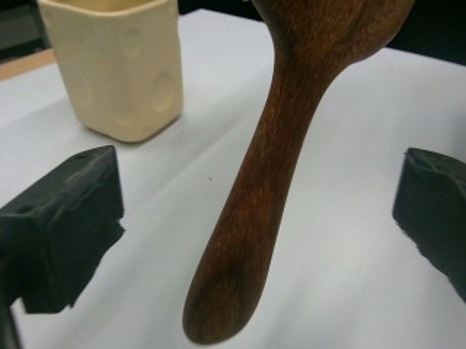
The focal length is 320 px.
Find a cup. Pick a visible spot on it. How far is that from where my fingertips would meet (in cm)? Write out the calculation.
Where the fingertips would meet: pixel (262, 195), depth ~ 11.4 cm
Cup: pixel (114, 39), depth ~ 21.5 cm
Forward = object depth - fingertip depth = 21.5 - 11.4 = 10.1 cm
Right of the fingertips ~ -9.3 cm
Down from the fingertips ~ -10.0 cm
Distance = sqrt(forward**2 + right**2 + down**2) = sqrt(10.1**2 + (-9.3)**2 + (-10.0)**2) = 17.0 cm
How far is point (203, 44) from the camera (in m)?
0.472
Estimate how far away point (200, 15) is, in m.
0.576
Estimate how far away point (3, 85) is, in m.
0.357
